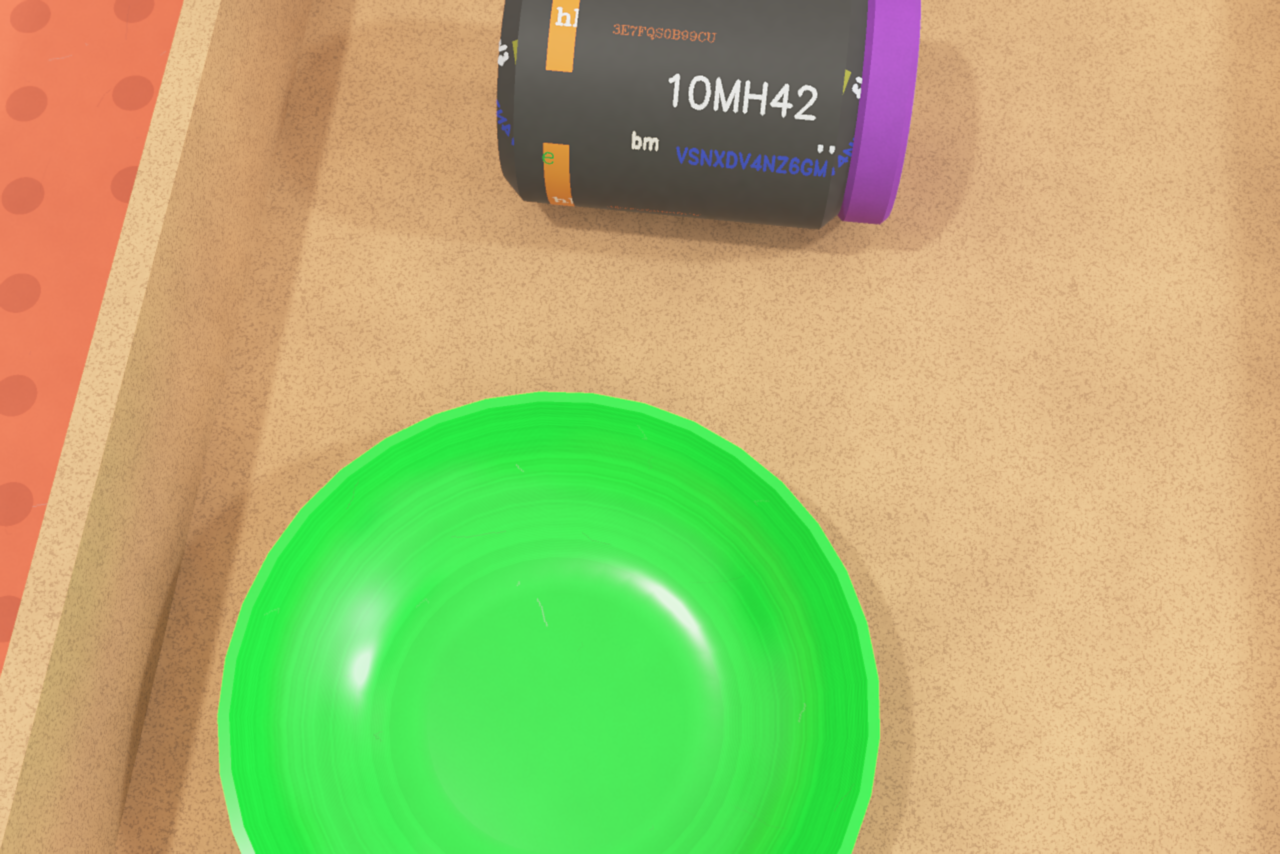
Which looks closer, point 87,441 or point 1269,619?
point 87,441

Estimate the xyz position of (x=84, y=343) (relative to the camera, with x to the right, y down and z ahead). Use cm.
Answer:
(-17.6, -2.6, 46.2)

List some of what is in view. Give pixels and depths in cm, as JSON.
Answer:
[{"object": "jar", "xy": [709, 106], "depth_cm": 40.6}]

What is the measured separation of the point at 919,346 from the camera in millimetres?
456

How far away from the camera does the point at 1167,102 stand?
0.488m

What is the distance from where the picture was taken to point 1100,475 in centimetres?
44.1

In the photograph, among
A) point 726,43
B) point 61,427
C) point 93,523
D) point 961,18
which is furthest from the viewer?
point 961,18

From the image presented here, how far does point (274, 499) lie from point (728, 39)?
19.0cm

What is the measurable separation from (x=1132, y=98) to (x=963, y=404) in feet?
0.419

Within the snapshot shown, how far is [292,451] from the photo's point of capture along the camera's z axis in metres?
0.445

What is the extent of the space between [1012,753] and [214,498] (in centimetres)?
24.5

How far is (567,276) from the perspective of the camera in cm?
46.6

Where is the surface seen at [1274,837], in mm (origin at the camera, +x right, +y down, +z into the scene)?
(175, 113, 403)

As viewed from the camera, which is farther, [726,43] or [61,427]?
[61,427]

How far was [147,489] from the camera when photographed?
0.401 m

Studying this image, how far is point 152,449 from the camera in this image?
40.1 centimetres

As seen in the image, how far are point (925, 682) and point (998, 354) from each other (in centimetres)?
10.7

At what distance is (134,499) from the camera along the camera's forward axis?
392mm
